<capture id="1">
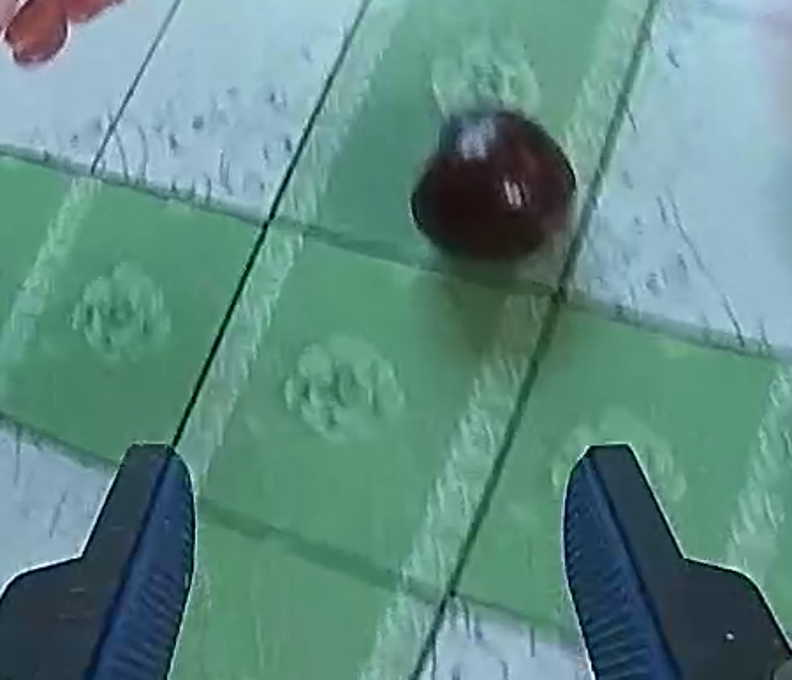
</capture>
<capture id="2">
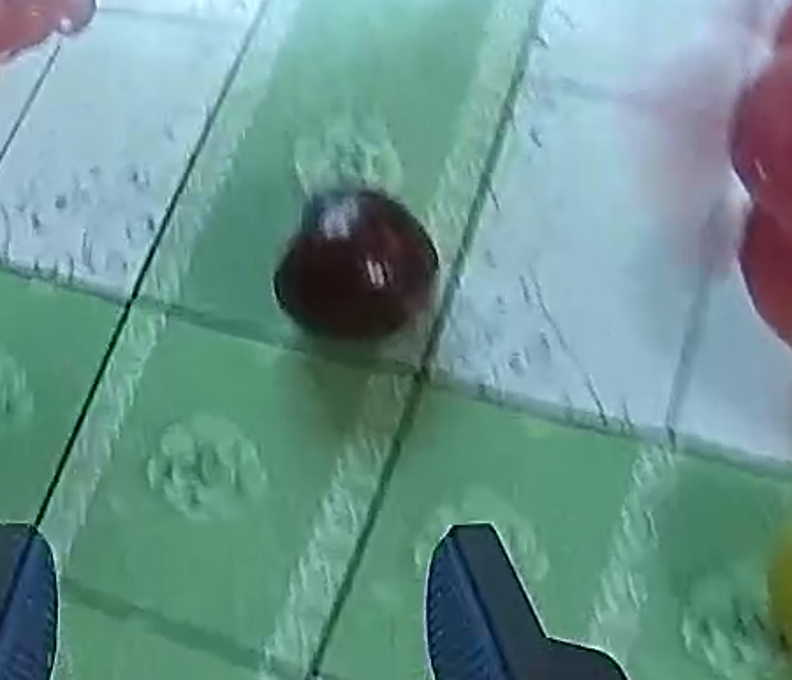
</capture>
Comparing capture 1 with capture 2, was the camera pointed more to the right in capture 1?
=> No.
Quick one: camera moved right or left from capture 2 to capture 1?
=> Left.
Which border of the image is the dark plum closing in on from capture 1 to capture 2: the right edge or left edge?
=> Left edge.
